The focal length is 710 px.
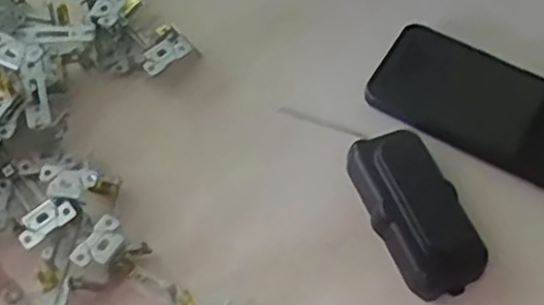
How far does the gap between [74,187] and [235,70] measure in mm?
138

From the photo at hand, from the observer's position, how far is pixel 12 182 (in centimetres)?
43.9

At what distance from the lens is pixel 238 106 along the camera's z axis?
1.597ft

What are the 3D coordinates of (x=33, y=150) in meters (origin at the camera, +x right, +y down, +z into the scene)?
(-0.147, -0.001, 0.448)

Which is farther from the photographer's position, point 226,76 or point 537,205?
point 226,76

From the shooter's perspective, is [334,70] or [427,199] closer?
[427,199]

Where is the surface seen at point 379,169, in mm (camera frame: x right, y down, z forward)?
(66, 10, 432)

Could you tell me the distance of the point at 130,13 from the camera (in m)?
0.506

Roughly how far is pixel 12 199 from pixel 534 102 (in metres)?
0.342

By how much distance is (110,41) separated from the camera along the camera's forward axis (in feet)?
1.649

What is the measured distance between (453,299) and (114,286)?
0.198m

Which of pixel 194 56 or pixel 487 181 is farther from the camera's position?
pixel 194 56

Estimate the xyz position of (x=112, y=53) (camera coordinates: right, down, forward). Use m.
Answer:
(-0.110, -0.069, 0.500)

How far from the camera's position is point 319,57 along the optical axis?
48.1cm

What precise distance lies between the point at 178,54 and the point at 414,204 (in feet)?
0.601

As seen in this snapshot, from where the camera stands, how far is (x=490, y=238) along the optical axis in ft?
1.397

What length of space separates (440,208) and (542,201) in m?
0.077

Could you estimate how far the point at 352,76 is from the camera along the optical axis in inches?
18.98

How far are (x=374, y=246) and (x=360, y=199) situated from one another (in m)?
0.032

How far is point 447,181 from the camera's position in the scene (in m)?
0.436

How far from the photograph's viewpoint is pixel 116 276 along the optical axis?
40.8 centimetres
